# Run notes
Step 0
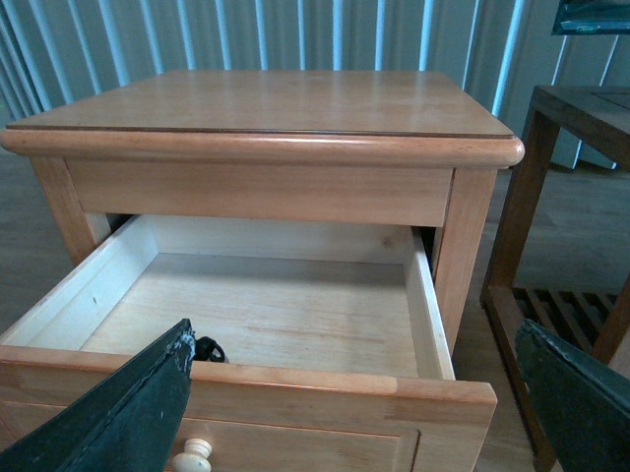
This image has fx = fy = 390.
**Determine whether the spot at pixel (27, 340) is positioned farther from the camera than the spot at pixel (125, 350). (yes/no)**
No

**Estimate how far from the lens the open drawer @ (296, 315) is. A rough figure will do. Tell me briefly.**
It's about 0.43m away.

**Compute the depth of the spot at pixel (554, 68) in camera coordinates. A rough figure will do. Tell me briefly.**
It's roughly 1.37m from the lens.

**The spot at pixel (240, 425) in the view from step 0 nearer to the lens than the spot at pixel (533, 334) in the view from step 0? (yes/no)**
No

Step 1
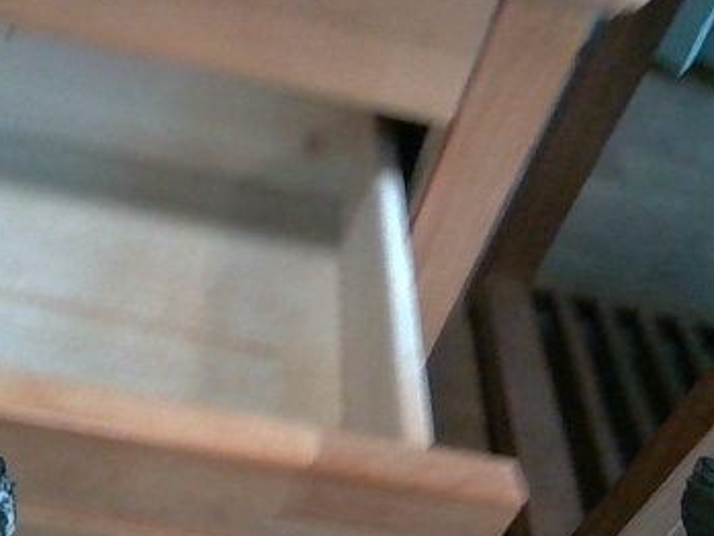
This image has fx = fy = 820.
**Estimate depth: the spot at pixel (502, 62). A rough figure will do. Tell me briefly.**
I'd estimate 0.34m.

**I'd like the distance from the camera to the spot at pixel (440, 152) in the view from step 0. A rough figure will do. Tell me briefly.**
0.33m or so.

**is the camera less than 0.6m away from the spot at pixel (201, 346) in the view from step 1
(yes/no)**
Yes

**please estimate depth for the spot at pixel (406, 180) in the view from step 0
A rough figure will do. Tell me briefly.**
Depth: 0.36m.

